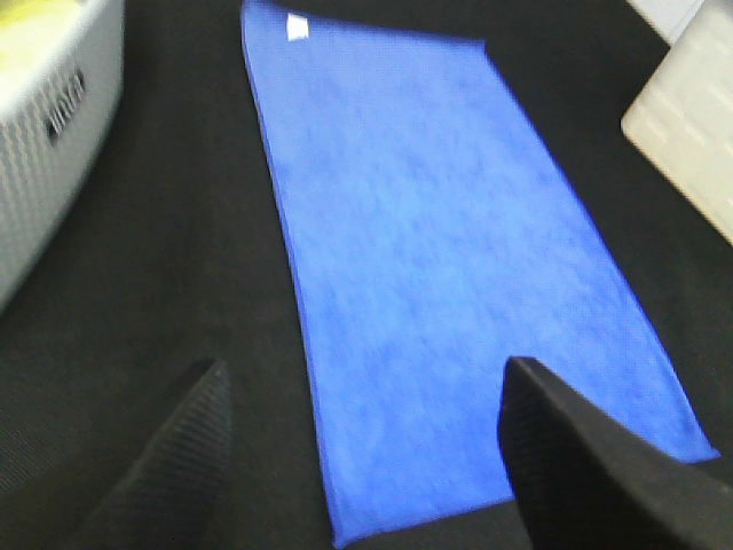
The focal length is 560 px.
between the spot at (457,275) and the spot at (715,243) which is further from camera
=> the spot at (715,243)
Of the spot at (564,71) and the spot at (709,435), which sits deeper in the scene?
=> the spot at (564,71)
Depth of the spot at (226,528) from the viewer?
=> 32.7 cm
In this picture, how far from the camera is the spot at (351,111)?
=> 60.5 cm
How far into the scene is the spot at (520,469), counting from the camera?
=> 10.9 cm
